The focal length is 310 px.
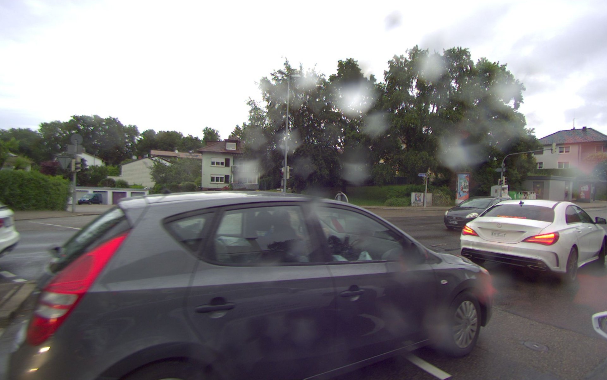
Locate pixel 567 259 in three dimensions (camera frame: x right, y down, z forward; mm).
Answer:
(4283, 1059, 5099)

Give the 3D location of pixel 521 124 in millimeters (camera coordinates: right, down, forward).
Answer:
(25392, -7630, 36688)

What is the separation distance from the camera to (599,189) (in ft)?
153

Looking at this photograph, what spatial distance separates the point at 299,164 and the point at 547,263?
31.1m

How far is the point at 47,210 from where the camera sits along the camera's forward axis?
543cm

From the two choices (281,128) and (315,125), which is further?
(315,125)

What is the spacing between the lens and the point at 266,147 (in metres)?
35.1

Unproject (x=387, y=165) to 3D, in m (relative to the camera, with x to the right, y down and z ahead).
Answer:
(8.80, -2.72, 33.38)

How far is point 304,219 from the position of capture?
89.5 inches

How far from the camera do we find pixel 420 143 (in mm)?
35405

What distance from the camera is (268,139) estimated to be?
33880 mm

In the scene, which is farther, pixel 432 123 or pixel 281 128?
pixel 281 128

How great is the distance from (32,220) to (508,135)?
4321cm

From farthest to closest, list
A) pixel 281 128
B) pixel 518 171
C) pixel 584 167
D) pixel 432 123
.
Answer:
1. pixel 584 167
2. pixel 518 171
3. pixel 281 128
4. pixel 432 123

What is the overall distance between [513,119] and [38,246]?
138 feet

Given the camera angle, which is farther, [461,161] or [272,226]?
[461,161]

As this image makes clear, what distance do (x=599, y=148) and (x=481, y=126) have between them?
83.4 feet

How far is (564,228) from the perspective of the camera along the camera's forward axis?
535cm

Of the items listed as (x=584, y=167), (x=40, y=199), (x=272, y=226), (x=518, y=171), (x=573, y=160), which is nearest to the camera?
(x=272, y=226)

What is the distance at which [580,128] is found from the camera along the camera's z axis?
2408 inches

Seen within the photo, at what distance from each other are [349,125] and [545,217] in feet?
115

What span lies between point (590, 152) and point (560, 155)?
14.3 meters

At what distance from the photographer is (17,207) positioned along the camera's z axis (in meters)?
5.00
